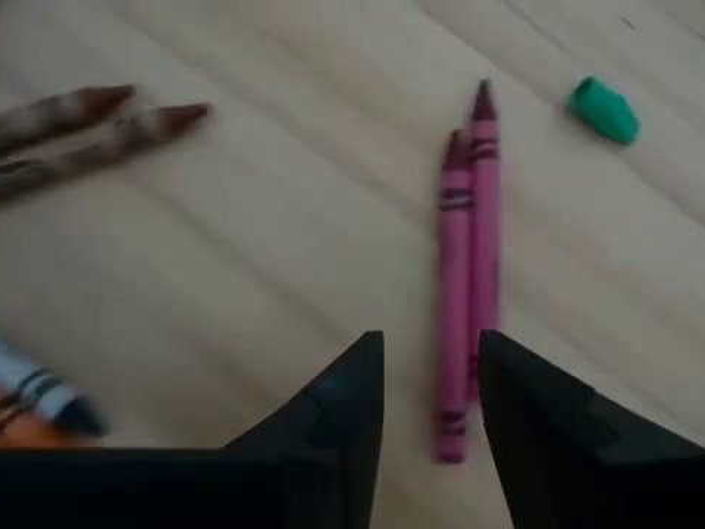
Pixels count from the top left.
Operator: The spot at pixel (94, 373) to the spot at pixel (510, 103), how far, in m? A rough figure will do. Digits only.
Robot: 0.14
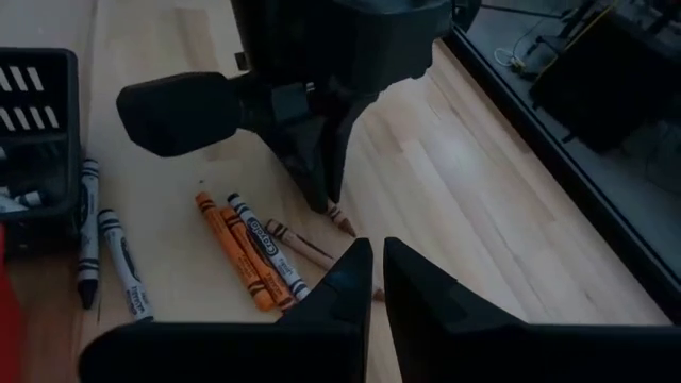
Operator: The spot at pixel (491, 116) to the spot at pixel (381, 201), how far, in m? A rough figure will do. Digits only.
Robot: 0.20
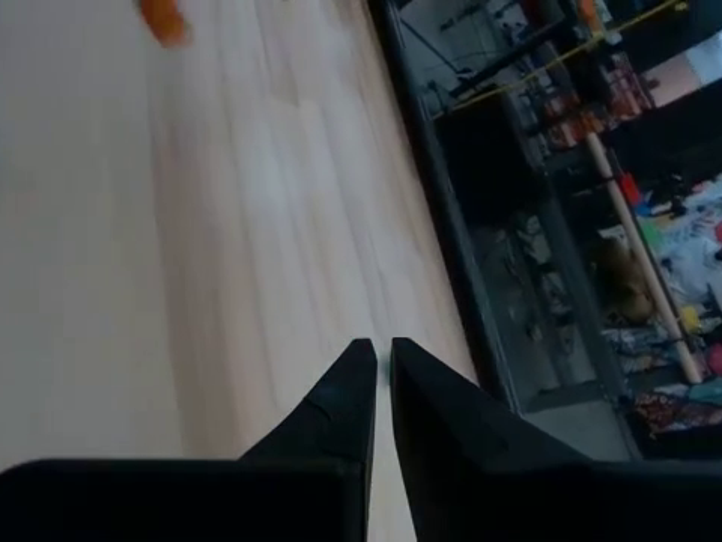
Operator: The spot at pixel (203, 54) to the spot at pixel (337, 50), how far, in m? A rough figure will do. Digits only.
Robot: 0.17
